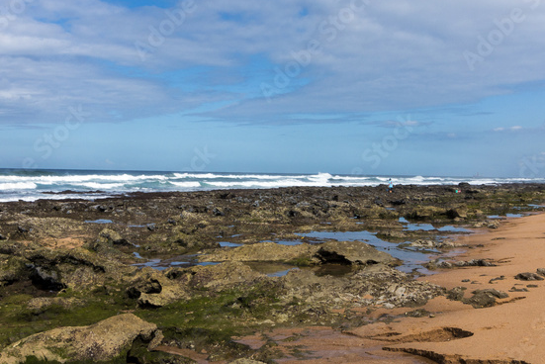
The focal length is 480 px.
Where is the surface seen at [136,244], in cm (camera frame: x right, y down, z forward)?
(-510, 236, 1770)

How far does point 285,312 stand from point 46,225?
1215 centimetres

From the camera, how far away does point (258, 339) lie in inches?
333

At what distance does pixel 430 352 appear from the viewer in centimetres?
710

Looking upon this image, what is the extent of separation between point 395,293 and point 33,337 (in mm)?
7058

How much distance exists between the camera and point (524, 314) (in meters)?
8.02

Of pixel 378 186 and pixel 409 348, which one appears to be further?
pixel 378 186

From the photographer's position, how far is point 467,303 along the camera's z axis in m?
9.40

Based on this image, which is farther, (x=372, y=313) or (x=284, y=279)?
(x=284, y=279)

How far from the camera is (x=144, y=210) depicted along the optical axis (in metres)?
28.8

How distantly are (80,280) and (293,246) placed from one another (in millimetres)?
6798

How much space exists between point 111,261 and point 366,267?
22.0 feet

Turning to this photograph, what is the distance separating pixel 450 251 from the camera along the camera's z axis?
16465mm

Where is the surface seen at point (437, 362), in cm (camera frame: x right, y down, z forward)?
(233, 258, 690)

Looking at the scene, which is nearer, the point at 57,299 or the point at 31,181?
the point at 57,299

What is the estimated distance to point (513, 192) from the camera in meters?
50.5

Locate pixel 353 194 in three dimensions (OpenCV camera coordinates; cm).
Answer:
(724, 121, 4415)

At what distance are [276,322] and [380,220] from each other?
18.3 m

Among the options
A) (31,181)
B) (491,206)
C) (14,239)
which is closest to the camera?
(14,239)

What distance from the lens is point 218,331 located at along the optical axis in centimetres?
882

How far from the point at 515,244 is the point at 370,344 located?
34.4 feet

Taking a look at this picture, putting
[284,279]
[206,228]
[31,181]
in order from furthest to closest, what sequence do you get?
[31,181] > [206,228] > [284,279]

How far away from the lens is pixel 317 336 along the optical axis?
8.51m
